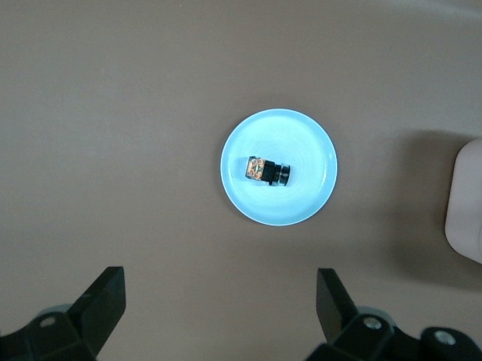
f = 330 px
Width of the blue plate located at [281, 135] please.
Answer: 0.186 m
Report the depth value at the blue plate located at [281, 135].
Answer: 0.532 m
